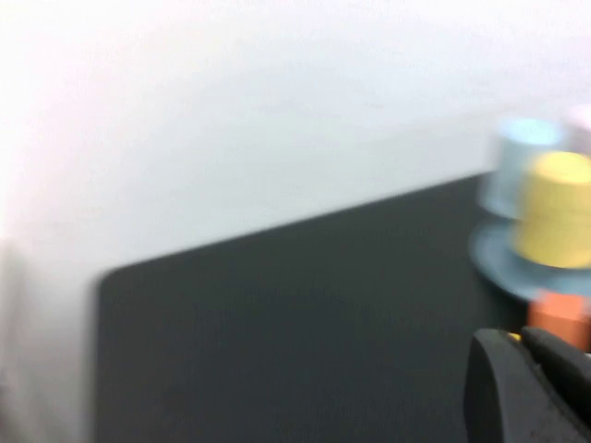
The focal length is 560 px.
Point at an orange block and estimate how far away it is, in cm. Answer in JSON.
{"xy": [559, 318], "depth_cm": 50.5}
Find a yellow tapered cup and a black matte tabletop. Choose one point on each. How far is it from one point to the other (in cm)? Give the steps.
Yellow tapered cup: at (554, 208), depth ≈ 51.5 cm
Black matte tabletop: at (278, 323), depth ≈ 55.6 cm
Gap across the image ≈ 27.7 cm
Depth gap = 55.6 − 51.5 = 4.1 cm
Straight-line distance = √(gap across the image² + depth gap²) = √(27.7² + 4.1²) = 28.0 cm
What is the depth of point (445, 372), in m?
0.492
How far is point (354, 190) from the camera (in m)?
0.701
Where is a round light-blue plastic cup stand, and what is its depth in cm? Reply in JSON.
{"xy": [494, 263], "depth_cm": 61.1}
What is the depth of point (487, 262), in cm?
61.3
